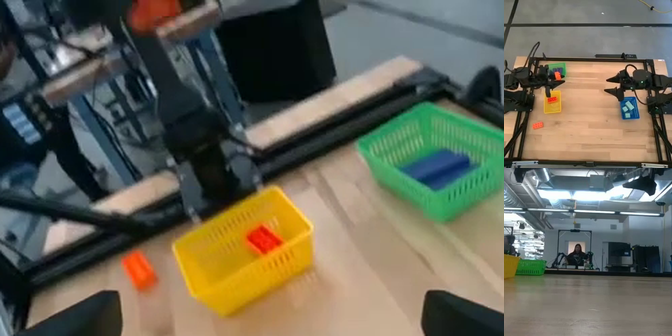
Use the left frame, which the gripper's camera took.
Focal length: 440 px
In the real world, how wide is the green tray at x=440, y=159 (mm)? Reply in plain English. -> The physical width of the green tray at x=440, y=159 comes out to 165 mm.
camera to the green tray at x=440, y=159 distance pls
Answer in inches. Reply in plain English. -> In this image, the depth of the green tray at x=440, y=159 is roughly 20.9 in.
